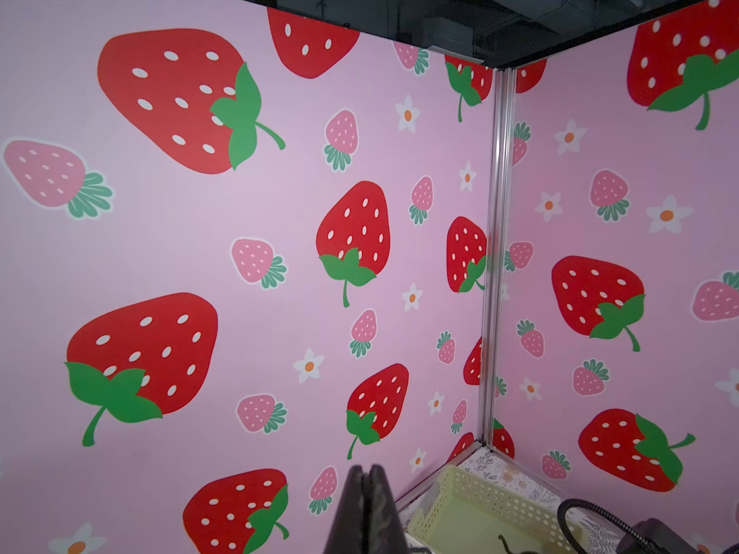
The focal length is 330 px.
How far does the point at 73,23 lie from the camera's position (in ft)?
1.201

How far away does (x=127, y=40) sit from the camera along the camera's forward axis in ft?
1.294

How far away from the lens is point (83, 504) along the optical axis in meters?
0.423

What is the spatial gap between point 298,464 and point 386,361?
26.2 cm

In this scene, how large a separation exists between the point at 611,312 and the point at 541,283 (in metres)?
0.154

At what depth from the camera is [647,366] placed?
649 millimetres

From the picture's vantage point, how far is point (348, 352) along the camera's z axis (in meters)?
0.658

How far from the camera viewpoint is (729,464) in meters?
0.572

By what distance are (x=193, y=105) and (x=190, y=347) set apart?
0.314 metres

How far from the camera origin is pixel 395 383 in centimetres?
75.3

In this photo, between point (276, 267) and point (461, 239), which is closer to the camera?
point (276, 267)

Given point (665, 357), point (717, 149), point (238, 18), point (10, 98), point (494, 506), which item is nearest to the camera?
point (10, 98)

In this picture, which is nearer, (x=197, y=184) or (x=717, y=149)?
(x=197, y=184)

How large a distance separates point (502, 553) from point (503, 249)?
645mm

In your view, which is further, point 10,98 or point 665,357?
point 665,357

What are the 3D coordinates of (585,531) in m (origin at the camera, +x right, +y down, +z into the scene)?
(0.434, 0.479, 0.630)

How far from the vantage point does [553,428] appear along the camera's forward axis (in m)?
0.831

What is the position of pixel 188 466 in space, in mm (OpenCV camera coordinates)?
(-288, 283, 501)

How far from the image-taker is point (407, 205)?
687 mm

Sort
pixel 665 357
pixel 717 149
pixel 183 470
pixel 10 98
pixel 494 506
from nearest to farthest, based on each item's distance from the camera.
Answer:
1. pixel 10 98
2. pixel 183 470
3. pixel 717 149
4. pixel 665 357
5. pixel 494 506

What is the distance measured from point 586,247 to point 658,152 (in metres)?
0.192

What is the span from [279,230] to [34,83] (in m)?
0.302

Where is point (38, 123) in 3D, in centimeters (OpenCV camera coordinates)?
(-35.7, -15.5, 35.8)
